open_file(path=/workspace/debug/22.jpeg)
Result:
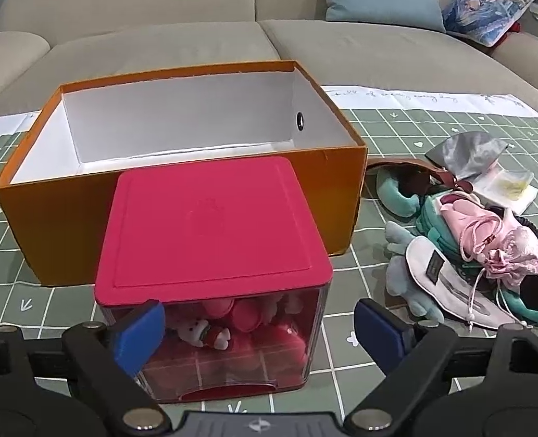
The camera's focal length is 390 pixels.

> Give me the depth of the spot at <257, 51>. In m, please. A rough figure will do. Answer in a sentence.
Its depth is about 0.84 m.
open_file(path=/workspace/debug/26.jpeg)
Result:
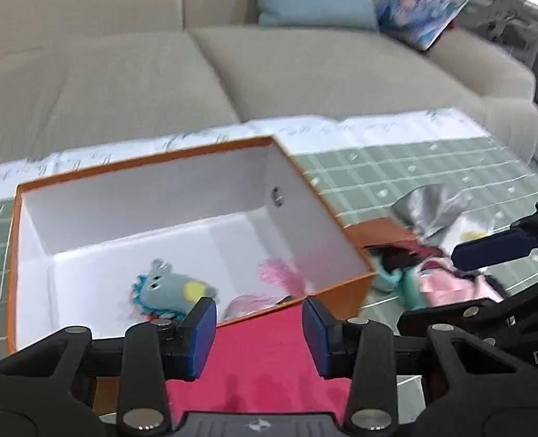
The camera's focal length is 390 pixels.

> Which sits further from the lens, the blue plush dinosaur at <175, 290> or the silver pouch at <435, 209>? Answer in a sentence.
I'd go with the silver pouch.
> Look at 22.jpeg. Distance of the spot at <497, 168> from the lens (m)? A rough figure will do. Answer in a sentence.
I'd estimate 0.44 m.
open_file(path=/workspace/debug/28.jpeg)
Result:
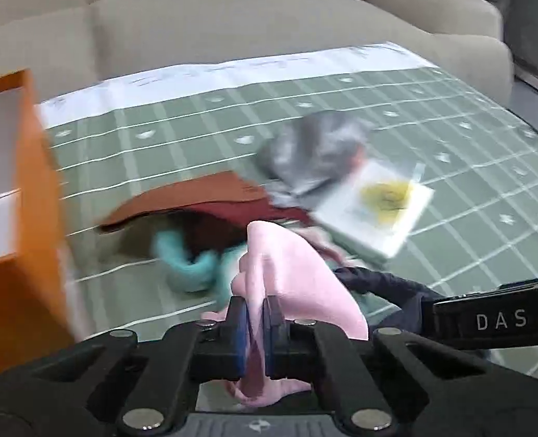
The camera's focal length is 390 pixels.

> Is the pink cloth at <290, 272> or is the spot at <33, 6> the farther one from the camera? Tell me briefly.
Looks like the spot at <33, 6>.
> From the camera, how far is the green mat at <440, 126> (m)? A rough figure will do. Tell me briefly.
Approximately 0.42 m.
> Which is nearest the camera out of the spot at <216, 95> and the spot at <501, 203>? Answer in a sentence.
The spot at <501, 203> sits closer.
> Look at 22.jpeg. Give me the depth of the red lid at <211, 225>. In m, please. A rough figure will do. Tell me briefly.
Estimated at 0.21 m.
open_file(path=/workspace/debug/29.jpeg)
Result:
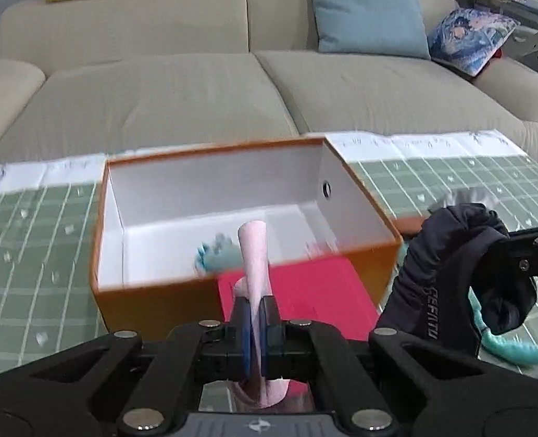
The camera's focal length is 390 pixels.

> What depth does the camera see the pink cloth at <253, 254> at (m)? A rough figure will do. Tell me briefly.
Maybe 0.15 m.
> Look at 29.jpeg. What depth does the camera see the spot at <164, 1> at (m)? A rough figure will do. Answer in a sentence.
The spot at <164, 1> sits about 1.11 m away.
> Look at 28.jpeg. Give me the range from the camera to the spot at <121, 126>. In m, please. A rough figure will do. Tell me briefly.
About 0.39 m.
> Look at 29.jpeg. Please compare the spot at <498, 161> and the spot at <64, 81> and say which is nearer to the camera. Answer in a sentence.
The spot at <498, 161> is the nearer one.
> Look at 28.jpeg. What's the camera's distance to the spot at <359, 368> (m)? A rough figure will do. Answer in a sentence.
It's about 0.08 m away.
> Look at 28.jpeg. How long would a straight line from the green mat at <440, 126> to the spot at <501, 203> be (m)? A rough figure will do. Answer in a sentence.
They're about 0.13 m apart.
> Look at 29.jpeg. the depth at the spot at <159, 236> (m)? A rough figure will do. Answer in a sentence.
It's roughly 0.50 m from the lens.
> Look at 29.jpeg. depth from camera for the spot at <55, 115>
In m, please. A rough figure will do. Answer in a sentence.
Its depth is about 0.82 m.
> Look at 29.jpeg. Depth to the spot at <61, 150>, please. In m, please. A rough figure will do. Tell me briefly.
0.69 m.
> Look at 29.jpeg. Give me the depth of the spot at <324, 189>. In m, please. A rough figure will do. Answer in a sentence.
The spot at <324, 189> sits about 0.53 m away.
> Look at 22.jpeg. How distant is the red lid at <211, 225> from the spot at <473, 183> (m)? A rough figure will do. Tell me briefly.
Straight line: 0.35 m.
